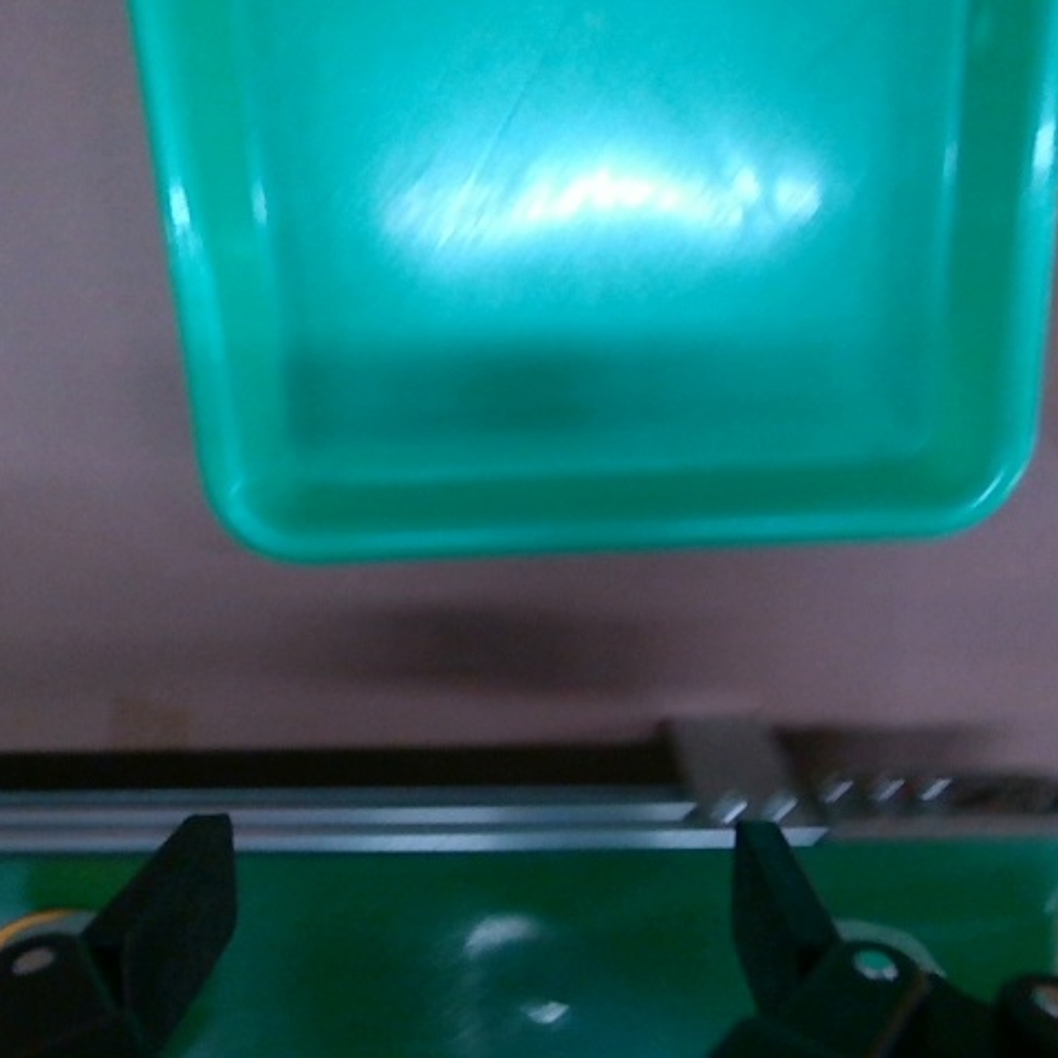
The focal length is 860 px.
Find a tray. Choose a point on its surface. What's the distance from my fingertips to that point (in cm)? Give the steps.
Where the fingertips would meet: pixel (491, 843), depth: about 16.4 cm
Tray: pixel (602, 274), depth: about 26.7 cm
Forward = object depth - fingertip depth = 26.7 - 16.4 = 10.3 cm
Right of the fingertips: about 2.8 cm
Down from the fingertips: about -14.1 cm
Straight-line distance = sqrt(forward^2 + right^2 + down^2) = sqrt(10.3^2 + 2.8^2 + (-14.1)^2) = 17.7 cm
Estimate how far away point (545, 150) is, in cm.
25.7
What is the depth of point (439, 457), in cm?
28.3
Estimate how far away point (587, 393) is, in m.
0.277
